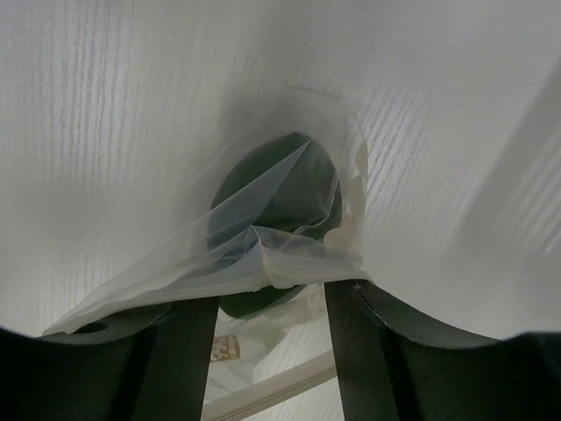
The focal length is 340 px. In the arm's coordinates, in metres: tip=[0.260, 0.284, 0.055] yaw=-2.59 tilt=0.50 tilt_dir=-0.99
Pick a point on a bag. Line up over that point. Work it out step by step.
Bag: at (273, 260)
Where the gripper would land: (274, 220)
Gap right in the image ≈ 0.002 m
Gap up in the image ≈ 0.012 m (measured in the arm's xy plane; from this camera angle, the point appears below the landing spot)
Image right, in the arm's axes = (cos(yaw), sin(yaw)) = (cos(-2.59), sin(-2.59)) = (-0.852, -0.524)
Image up, in the arm's axes = (-sin(yaw), cos(yaw)) = (0.524, -0.852)
Move = gap right × image right + gap up × image up = 0.002 × (-0.852, -0.524) + 0.012 × (0.524, -0.852) = (0.005, -0.011) m
Target = tip + move = (0.260, 0.284) + (0.005, -0.011) = (0.265, 0.273) m
Distance to move = √(0.005² + (-0.011)²) = 0.012 m
Lined up before the move (within 0.02 m)? 0.012 < 0.02, so yes
